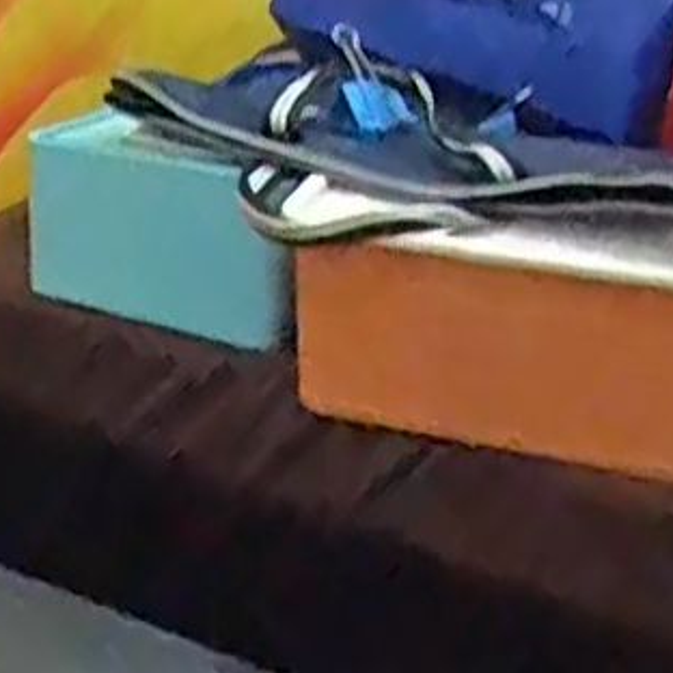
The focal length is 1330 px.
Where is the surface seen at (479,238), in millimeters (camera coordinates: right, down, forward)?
(68, -46, 638)

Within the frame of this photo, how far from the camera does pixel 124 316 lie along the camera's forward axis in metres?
0.77

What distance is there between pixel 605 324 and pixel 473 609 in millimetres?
151

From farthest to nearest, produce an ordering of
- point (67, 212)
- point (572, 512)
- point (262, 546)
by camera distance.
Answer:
point (67, 212)
point (262, 546)
point (572, 512)

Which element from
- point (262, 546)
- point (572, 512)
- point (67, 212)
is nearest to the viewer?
point (572, 512)

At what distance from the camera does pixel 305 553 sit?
67.9cm

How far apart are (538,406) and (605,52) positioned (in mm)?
322

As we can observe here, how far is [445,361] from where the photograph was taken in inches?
26.34

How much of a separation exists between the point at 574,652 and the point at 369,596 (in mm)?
106

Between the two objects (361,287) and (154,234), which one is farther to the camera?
(154,234)

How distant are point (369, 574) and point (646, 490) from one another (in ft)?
0.47

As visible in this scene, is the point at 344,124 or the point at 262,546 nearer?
the point at 262,546

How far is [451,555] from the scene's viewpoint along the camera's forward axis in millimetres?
644

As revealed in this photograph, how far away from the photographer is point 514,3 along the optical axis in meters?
0.91

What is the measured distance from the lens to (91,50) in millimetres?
1086

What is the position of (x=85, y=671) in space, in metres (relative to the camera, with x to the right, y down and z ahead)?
(-0.125, 0.167, 0.650)

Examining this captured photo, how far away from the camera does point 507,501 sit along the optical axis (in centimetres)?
63.7

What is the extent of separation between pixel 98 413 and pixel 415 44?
0.40 m

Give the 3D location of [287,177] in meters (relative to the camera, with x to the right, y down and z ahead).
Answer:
(-0.026, -0.085, 0.719)

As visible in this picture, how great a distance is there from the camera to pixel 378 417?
696mm

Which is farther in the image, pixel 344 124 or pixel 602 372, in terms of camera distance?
pixel 344 124

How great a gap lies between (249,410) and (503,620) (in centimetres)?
17.0

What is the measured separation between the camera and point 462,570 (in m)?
0.64
